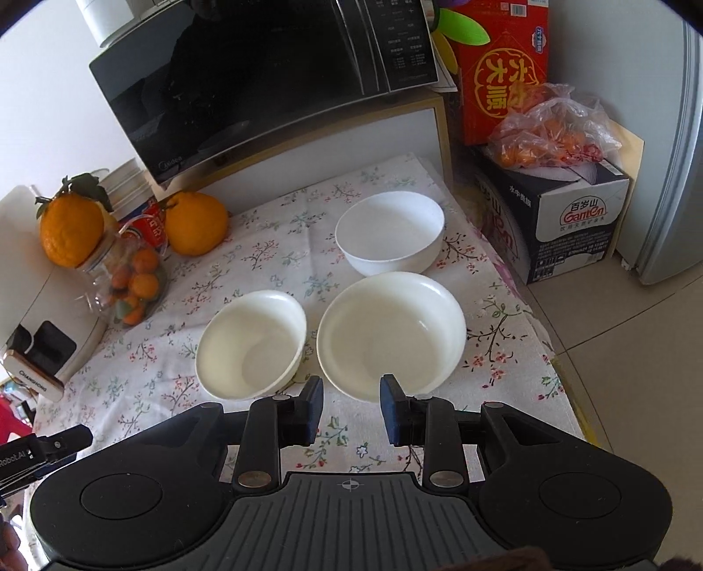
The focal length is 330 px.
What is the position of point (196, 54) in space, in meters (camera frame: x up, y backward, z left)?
(0.317, -0.289, 0.196)

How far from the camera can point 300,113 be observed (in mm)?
386

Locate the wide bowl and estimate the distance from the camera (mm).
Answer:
(391, 330), 290 mm

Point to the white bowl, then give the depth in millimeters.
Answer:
(391, 233), 370 millimeters

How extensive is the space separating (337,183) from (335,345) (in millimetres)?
303

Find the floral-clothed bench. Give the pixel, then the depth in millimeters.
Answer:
[264, 264], 403 millimeters

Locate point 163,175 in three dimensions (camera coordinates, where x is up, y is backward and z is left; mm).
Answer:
(190, -397, 275)

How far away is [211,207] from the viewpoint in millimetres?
423

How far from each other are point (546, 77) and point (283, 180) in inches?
23.84

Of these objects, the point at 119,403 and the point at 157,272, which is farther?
the point at 157,272

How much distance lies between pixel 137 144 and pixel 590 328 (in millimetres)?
845

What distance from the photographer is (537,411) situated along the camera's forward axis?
8.29 inches

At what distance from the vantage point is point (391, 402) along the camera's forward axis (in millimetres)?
102

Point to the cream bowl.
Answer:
(253, 343)

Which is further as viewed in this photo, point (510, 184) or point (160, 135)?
point (510, 184)

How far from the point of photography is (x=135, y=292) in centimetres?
38.6

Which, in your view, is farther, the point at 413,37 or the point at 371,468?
the point at 413,37

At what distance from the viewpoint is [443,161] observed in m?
0.52

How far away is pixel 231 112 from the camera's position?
365 millimetres

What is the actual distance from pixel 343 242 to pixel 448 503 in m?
0.30

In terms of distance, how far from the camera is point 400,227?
1.206 ft
